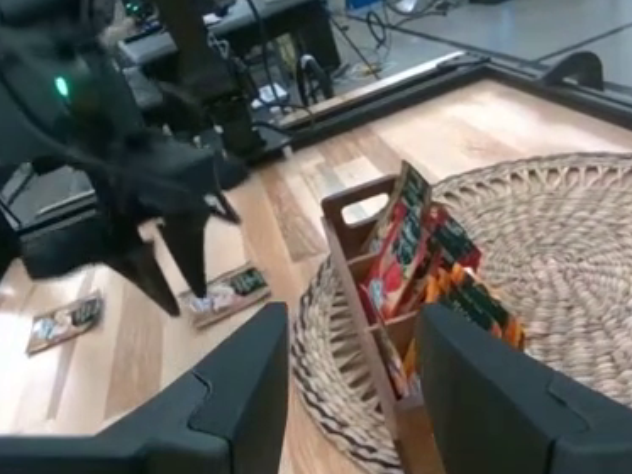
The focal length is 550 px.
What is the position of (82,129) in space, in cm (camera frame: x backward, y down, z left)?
(-34.1, -6.8, 14.8)

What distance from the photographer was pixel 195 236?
44.8cm

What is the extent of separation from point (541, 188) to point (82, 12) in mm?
395

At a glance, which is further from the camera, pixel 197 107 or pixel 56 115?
pixel 197 107

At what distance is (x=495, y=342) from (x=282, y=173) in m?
0.645

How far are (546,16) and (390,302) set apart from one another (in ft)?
13.956

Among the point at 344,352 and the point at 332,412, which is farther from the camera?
the point at 344,352

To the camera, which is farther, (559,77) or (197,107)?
(197,107)

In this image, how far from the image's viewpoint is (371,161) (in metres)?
0.668

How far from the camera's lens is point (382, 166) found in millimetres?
645

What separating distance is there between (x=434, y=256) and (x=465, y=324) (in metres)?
0.242

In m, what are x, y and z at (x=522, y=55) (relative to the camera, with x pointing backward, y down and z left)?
(-3.394, -1.123, -1.271)

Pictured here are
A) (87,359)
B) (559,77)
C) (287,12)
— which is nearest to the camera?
(87,359)

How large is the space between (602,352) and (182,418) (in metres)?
0.324

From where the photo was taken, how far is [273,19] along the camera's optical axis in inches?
43.76

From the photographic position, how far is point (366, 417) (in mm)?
337

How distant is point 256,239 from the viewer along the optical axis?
58.6cm

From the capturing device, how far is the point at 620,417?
0.210ft

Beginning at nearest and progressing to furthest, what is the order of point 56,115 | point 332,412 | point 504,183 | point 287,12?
point 56,115
point 332,412
point 504,183
point 287,12

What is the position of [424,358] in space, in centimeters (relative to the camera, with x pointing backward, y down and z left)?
(-10.2, 2.2, -2.0)

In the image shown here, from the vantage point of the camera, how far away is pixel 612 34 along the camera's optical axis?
3.385m

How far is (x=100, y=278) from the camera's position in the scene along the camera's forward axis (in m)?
0.618

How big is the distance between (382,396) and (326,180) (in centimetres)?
41.4
